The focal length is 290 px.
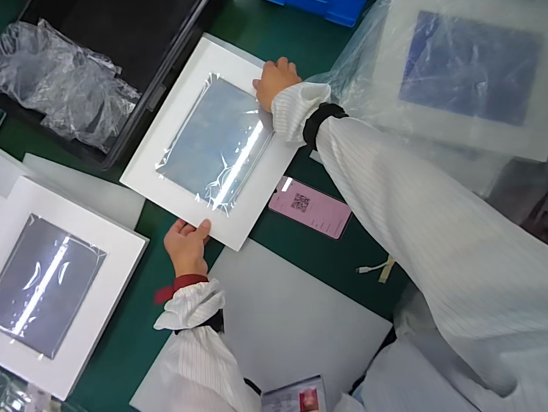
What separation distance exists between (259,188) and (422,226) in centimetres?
30.4

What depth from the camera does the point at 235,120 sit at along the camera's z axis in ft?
1.674

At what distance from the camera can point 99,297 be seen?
1.576 ft

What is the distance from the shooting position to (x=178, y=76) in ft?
1.692

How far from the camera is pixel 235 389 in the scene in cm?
33.7

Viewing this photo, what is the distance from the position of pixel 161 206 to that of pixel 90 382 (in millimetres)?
366

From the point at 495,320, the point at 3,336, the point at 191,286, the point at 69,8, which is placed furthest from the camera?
the point at 69,8

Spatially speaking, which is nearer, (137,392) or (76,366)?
(76,366)

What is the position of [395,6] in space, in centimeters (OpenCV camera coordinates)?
(19.4, -32.1, 47.5)

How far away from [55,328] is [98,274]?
11.7 cm

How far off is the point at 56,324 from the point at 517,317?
60.8cm

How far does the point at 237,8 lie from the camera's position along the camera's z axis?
1.819ft

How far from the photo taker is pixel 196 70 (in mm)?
512

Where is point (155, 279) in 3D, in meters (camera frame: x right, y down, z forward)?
(-0.237, 0.144, 0.569)

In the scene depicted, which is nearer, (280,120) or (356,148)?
(356,148)

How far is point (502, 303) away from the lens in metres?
0.219

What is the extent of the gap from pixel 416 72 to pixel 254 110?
0.868 ft

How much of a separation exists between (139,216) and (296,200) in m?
0.298

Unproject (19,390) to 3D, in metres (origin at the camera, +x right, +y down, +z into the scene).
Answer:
(-0.486, 0.349, 0.534)

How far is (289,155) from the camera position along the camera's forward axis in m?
0.509

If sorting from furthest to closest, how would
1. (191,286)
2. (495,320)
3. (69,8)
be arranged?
(69,8), (191,286), (495,320)

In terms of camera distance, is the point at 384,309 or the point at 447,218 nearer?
the point at 447,218

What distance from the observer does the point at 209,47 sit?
510 mm
